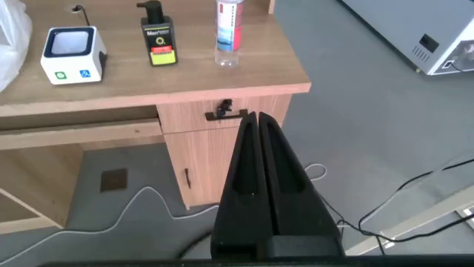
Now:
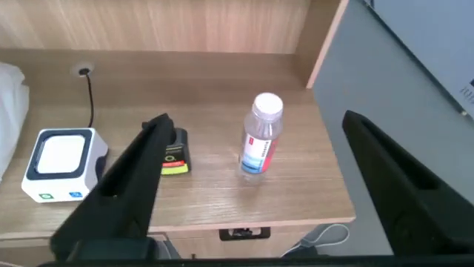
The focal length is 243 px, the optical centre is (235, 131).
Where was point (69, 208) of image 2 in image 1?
[80, 89]
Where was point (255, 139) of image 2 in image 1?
[223, 5]
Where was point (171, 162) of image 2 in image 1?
[161, 47]
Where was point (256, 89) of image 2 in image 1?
hidden
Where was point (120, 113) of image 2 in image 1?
[113, 33]
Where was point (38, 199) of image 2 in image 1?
[53, 79]
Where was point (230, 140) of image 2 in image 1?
[208, 45]
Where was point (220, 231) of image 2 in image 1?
[206, 114]
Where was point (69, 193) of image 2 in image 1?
[80, 72]
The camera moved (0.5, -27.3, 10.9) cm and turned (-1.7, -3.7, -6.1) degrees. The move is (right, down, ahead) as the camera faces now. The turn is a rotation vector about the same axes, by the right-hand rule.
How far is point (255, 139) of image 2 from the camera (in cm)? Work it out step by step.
Same point in image 1: (223, 5)
Lens distortion: small
Without the rotation = (223, 5) rotated by (1.7, 3.7, 6.1) degrees = (253, -4)
Shift in y = -4 - 139 = -143 px
Pixels from centre = -4 - 131 = -135 px
Depth = (focal length * move down - pixels from centre * move ahead) / shift = (243 * (-27.3) - (-135) * 10.9) / (-143) = (-6633.9 - (-1471.5)) / (-143) = -5162.4 / (-143) = 36.1 cm
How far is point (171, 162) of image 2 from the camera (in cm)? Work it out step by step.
Same point in image 1: (161, 47)
Lens distortion: small
Without the rotation = (161, 47) rotated by (1.7, 3.7, 6.1) degrees = (187, 34)
Shift in y = 34 - 162 = -128 px
Pixels from centre = 34 - 131 = -97 px
Depth = (focal length * move down - pixels from centre * move ahead) / shift = (243 * (-27.3) - (-97) * 10.9) / (-128) = (-6633.9 - (-1057.3)) / (-128) = -5576.6 / (-128) = 43.6 cm
